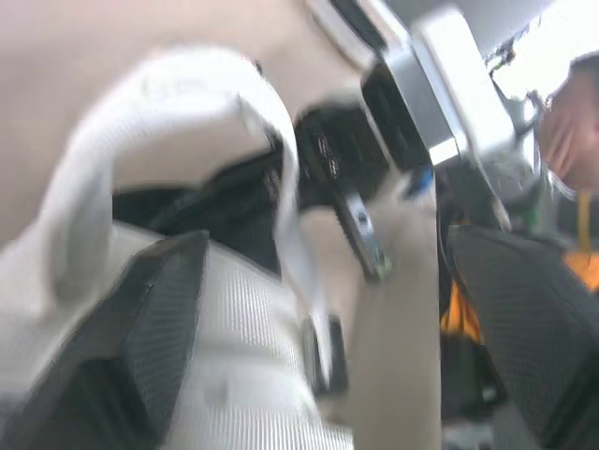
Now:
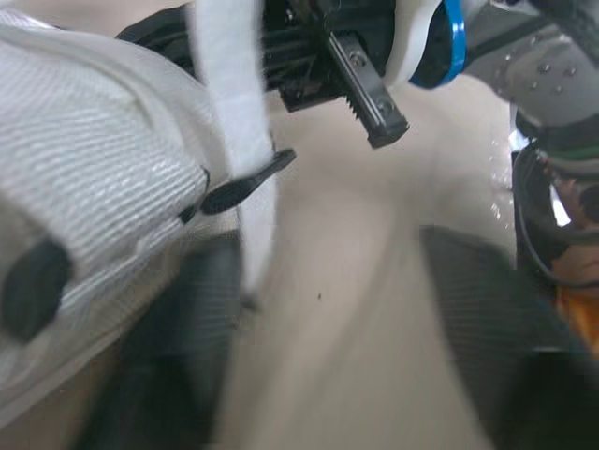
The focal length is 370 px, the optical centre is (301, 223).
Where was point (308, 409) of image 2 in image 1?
out of view
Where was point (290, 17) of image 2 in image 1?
[316, 178]
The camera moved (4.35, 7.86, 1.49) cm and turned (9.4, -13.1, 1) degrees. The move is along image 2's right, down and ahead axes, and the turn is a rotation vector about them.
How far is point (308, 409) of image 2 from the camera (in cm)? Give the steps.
Same point in image 1: out of view, so can't triangulate
Depth by eye ≈ 13.8 cm
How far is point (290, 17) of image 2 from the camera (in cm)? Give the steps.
Same point in image 1: (316, 178)
Lens distortion: small
Corrected for the turn = (316, 178) rotated by (-9.4, 13.1, -1) degrees = (403, 238)
Parallax in y = 238 - 17 = 221 px
Pixels from centre = 238 - 223 = 15 px
Depth = (focal length * move down - pixels from centre * move ahead) / parallax = (370 * 7.86 - 15 * 1.49) / 221 = (2908.2 - 22.35) / 221 = 2885.85 / 221 = 13.1 cm
